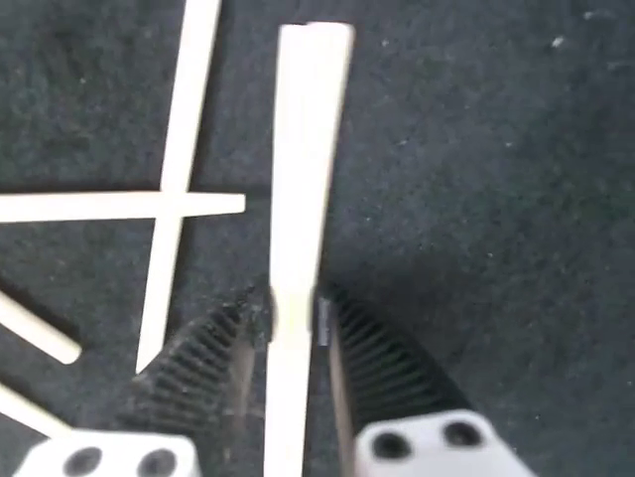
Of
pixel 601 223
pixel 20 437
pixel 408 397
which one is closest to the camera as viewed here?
pixel 408 397

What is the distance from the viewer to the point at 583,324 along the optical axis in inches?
4.73

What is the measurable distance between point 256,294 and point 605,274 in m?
0.09

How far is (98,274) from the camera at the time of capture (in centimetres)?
11.2

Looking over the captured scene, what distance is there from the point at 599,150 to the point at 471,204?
3.0cm

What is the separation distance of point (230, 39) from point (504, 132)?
62 mm

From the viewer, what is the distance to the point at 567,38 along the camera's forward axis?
93 mm

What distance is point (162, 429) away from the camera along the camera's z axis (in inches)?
3.17

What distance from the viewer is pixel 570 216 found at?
0.354 feet

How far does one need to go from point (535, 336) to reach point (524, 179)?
0.147ft

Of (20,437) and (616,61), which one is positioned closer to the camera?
(616,61)

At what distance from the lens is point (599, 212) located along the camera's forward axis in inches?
4.24

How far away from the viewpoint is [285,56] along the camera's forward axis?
0.09 meters

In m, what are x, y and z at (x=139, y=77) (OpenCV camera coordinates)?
(-0.036, -0.032, 0.094)

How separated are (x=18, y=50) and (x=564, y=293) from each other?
137 millimetres

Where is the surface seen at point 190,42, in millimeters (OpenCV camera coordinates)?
(-25, -38, 92)

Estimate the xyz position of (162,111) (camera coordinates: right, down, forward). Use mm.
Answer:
(-32, -26, 97)

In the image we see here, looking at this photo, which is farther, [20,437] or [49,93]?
[20,437]

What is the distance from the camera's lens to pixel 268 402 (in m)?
0.13

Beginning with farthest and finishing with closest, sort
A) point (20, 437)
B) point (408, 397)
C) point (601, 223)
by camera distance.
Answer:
point (20, 437)
point (601, 223)
point (408, 397)

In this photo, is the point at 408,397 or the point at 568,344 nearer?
the point at 408,397

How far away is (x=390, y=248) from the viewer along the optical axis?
0.362 ft

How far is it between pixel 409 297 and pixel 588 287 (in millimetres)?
46
